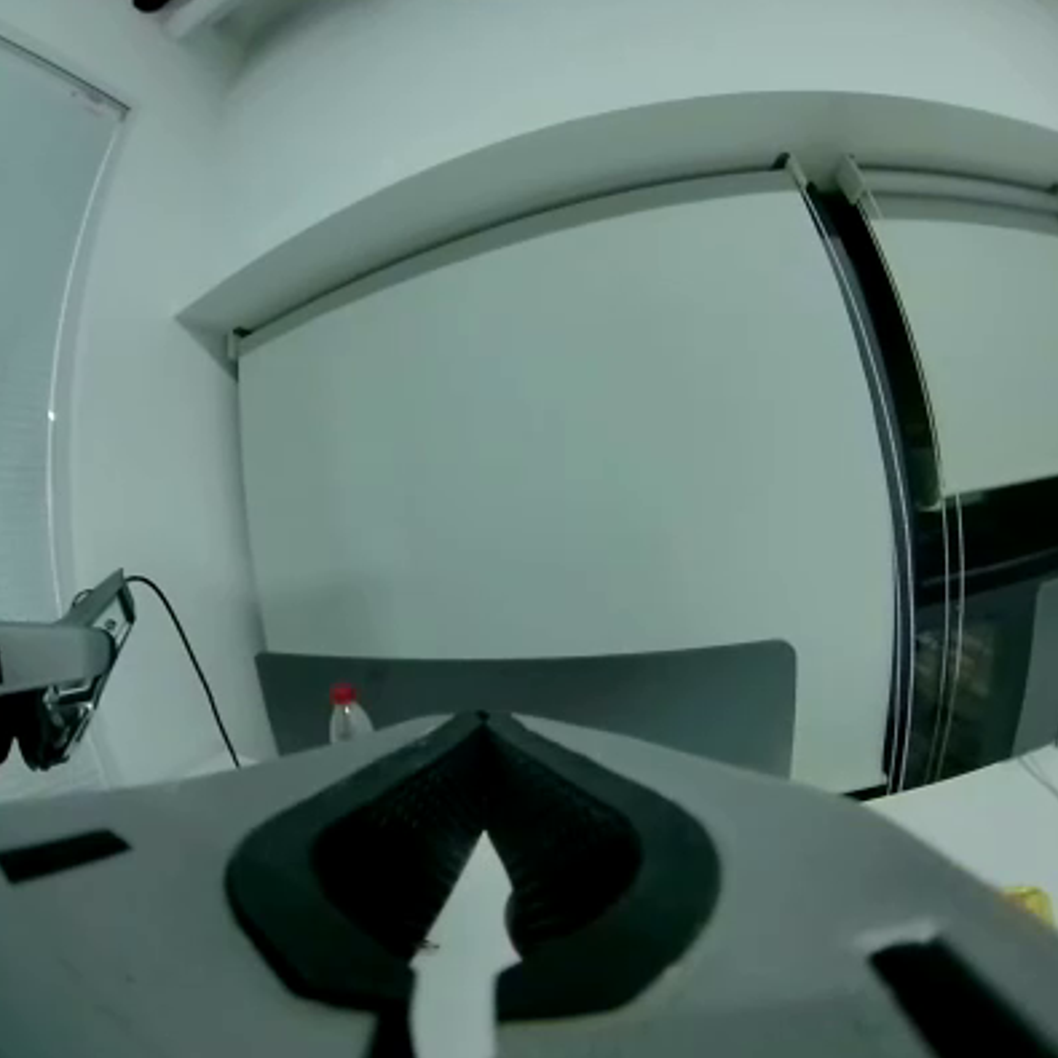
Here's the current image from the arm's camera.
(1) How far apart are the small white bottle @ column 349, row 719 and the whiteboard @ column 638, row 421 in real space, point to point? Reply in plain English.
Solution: approx 60.6 cm
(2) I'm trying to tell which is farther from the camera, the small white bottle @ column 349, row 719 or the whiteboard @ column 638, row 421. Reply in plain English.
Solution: The whiteboard is further away.
